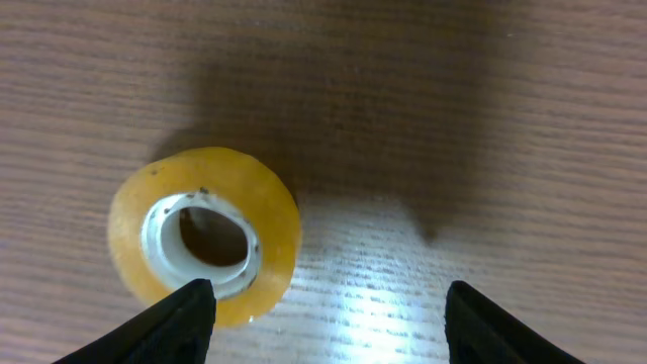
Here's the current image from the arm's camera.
* **range the surface at x=185, y=32 to the surface at x=9, y=44:** 5.6 cm
* **depth at the surface at x=545, y=48:** 9.6 cm
* **point-to-point distance the surface at x=363, y=103–the surface at x=322, y=261:** 5.5 cm
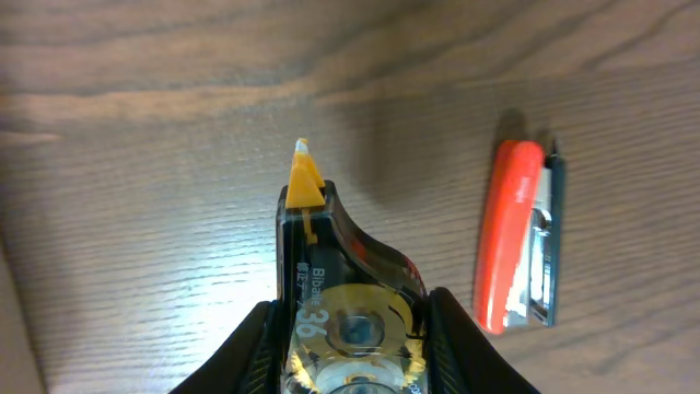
* **range the surface at x=381, y=221 to the surface at x=619, y=178:** 13.7 cm
* **depth at the surface at x=526, y=104:** 19.2 cm
* **point-to-point distance the surface at x=597, y=195–the surface at x=387, y=375:** 18.6 cm
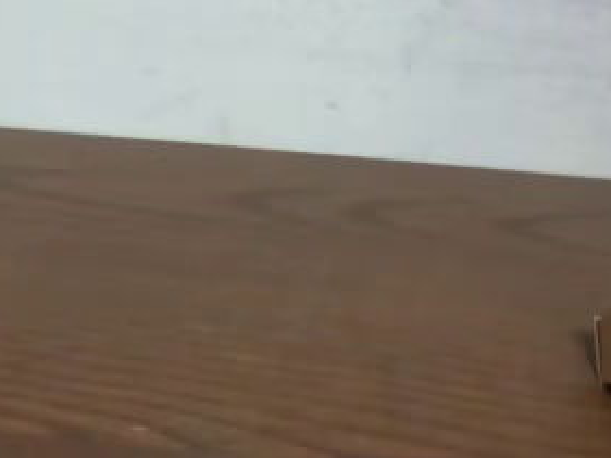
* **range the surface at x=522, y=255 to the surface at x=342, y=79:** 19.7 cm
* **depth at the surface at x=342, y=79:** 57.4 cm
* **point-to-point distance the surface at x=209, y=179–the surface at x=94, y=415:** 26.7 cm
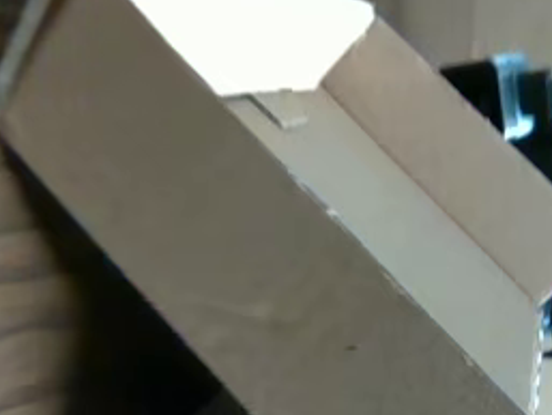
* **range the surface at x=321, y=403 to the surface at x=183, y=211:** 4.0 cm
* **depth at the surface at x=445, y=179:** 29.9 cm
* **point-to-point distance the surface at x=7, y=263–the surface at x=445, y=179:** 20.6 cm
